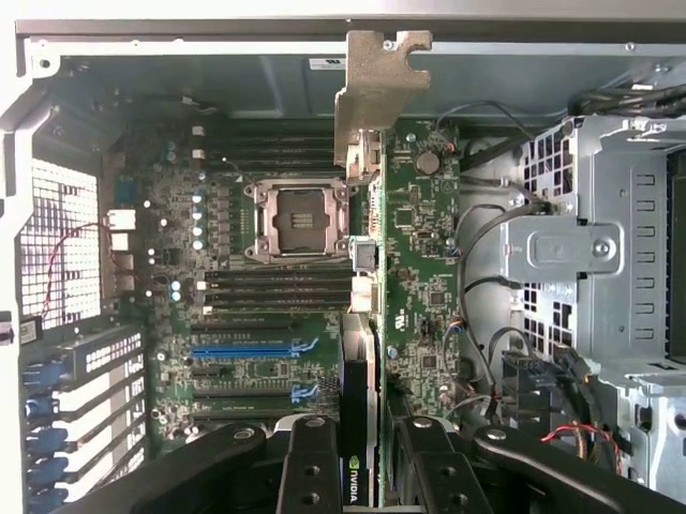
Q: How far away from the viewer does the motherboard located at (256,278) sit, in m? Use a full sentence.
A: The camera is separated from the motherboard located at (256,278) by 0.379 meters.
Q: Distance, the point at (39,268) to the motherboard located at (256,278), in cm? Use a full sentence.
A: The actual distance between the point at (39,268) and the motherboard located at (256,278) is close to 16.3 centimeters.
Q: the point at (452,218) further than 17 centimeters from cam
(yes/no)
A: Yes.
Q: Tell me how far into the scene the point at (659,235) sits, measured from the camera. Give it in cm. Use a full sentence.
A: The estimated depth of the point at (659,235) from the camera is 30.8 centimeters.
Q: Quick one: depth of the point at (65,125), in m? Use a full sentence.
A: The distance between the lens and the point at (65,125) is 0.267 meters.
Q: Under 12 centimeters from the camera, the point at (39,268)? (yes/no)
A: No.
